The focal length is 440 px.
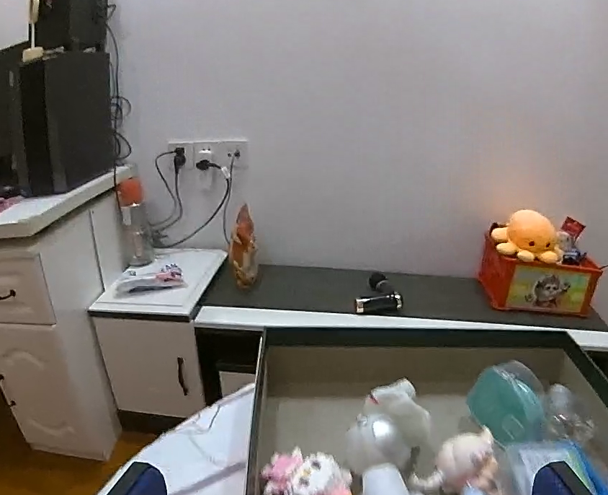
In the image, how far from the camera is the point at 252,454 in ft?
0.78

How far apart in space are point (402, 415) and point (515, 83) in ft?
3.97

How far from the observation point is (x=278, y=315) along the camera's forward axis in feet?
3.65

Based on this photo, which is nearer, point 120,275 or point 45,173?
point 45,173

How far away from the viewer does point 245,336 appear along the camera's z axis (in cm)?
109.0

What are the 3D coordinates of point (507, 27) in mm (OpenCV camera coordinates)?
(565, -679, 1100)

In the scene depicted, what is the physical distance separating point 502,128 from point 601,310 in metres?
0.78

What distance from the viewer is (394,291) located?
1200 millimetres

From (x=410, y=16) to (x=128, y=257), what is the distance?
1.09 m

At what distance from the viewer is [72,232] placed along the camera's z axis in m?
1.01

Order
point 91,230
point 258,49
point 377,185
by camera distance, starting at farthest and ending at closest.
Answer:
point 377,185
point 258,49
point 91,230

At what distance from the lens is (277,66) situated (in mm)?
1216

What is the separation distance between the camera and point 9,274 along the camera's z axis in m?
0.88

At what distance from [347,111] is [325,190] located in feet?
0.81

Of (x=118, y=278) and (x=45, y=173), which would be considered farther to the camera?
(x=118, y=278)

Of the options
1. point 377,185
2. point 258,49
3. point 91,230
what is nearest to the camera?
point 91,230

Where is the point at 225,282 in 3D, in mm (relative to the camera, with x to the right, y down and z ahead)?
(-229, 98, 1285)

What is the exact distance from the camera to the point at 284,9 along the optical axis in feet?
3.78

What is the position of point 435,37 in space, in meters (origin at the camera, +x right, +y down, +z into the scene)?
(0.354, -0.619, 1.142)

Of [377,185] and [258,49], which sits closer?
[258,49]

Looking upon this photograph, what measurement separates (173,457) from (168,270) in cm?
98.2

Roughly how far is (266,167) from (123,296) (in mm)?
553

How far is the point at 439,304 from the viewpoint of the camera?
46.76 inches
